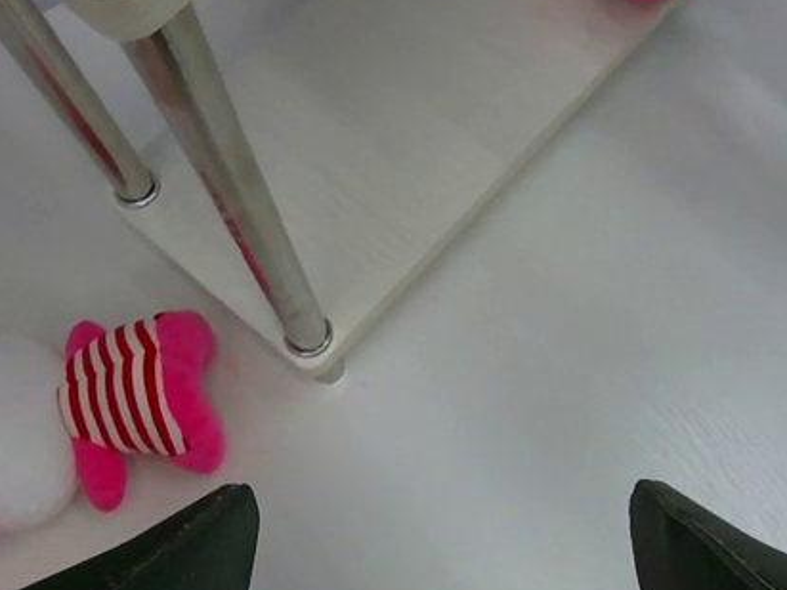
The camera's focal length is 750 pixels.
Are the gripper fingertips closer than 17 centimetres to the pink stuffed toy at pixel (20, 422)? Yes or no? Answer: No.
